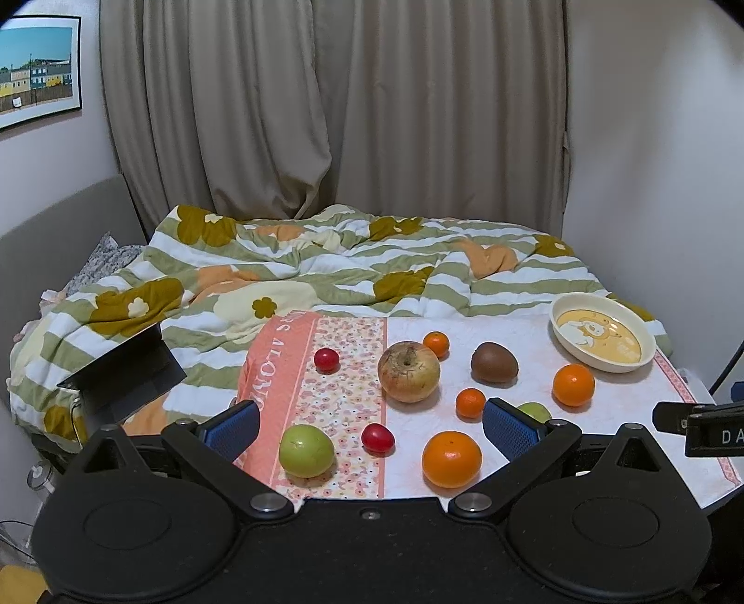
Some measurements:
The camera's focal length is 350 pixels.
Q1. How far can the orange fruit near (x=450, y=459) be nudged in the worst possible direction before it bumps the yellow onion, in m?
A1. 0.07

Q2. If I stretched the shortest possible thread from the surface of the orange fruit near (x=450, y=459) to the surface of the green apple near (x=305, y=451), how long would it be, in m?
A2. 0.08

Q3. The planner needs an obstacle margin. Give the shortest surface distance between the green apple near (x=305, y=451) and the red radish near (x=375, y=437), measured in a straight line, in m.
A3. 0.04

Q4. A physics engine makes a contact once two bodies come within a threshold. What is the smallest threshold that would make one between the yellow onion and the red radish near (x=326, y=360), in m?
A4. 0.07

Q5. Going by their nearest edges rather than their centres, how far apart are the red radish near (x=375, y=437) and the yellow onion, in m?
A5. 0.04

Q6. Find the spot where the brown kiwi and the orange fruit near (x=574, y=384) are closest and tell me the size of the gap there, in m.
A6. 0.05

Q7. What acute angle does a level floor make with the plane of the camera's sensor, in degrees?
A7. 57

